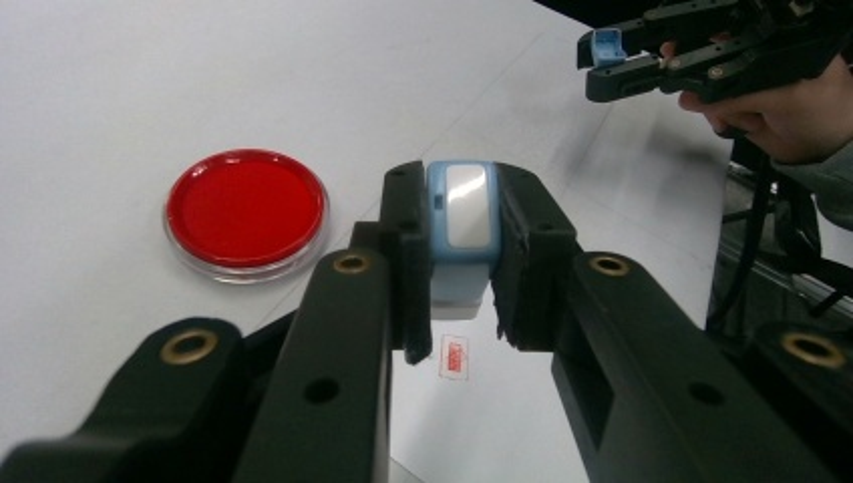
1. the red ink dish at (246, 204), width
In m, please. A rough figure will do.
0.07 m
